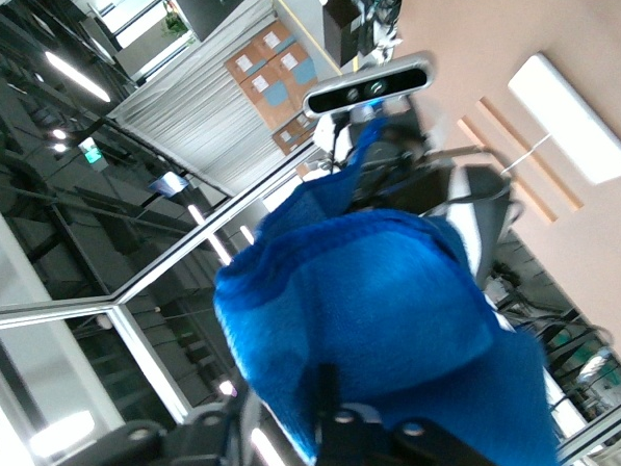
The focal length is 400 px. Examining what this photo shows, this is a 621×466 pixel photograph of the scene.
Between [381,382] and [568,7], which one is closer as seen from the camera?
[381,382]

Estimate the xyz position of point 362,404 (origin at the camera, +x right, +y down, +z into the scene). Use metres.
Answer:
(0.018, 0.058, 0.135)

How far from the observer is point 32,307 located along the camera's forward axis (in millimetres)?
956

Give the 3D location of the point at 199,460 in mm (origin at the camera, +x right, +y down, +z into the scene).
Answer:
(-26, 53, 92)

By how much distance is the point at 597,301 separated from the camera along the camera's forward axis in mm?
864

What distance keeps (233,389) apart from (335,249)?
0.198 ft

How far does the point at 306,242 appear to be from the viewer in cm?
14.1

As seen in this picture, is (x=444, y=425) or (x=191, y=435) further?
(x=444, y=425)

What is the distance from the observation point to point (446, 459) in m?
0.095

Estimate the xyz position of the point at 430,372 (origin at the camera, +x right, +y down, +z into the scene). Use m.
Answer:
(0.042, 0.049, 0.138)

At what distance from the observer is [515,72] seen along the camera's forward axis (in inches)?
27.40

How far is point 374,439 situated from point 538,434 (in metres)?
0.062

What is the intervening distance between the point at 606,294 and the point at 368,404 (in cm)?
90.9

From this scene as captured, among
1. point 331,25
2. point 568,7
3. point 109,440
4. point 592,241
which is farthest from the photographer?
point 331,25

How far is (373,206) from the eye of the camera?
255mm

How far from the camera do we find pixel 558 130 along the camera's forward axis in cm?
67.1

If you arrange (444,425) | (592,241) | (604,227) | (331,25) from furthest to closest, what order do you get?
(331,25), (592,241), (604,227), (444,425)

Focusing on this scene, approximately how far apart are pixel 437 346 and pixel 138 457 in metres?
0.098

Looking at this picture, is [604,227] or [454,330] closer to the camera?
[454,330]

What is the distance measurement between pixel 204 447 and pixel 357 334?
6.2cm

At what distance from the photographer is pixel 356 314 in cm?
14.1

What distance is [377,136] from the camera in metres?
0.261

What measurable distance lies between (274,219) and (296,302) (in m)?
0.035
